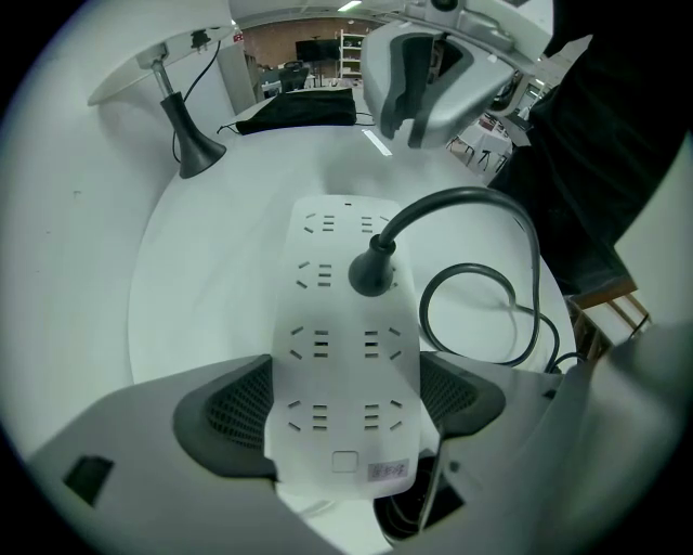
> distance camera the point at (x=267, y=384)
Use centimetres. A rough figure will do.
About 7cm from the camera.
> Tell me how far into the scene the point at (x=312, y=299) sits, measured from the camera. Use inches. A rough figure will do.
I'd say 4in.
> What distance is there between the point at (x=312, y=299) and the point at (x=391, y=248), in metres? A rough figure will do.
The distance is about 0.05m.
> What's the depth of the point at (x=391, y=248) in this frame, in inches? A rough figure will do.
The depth is 3in.
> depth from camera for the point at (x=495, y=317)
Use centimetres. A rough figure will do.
It's 13cm away.
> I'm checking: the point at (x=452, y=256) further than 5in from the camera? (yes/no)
Yes
